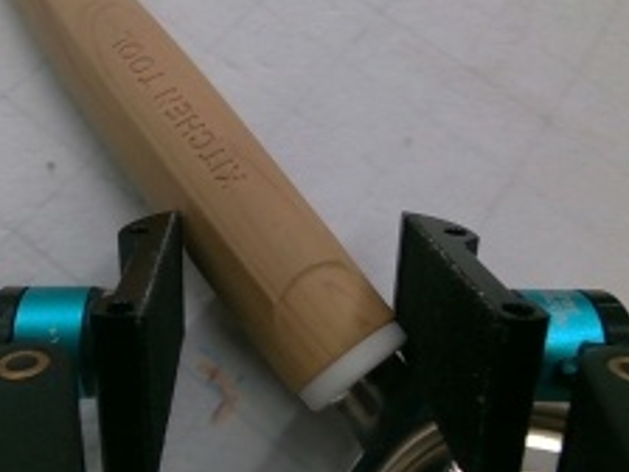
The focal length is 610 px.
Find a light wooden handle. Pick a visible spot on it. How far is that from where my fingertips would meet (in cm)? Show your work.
Where the fingertips would meet: pixel (285, 273), depth ≈ 11.4 cm
Light wooden handle: pixel (270, 259), depth ≈ 8.5 cm
Forward = object depth − fingertip depth = 8.5 − 11.4 = -2.9 cm
Right of the fingertips ≈ -0.4 cm
Down from the fingertips ≈ -0.4 cm
Straight-line distance = √(forward² + right² + down²) = √((-2.9)² + (-0.4)² + (-0.4)²) = 3.0 cm
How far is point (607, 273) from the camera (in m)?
0.127
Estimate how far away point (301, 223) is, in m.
0.088
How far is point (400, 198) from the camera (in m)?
0.127
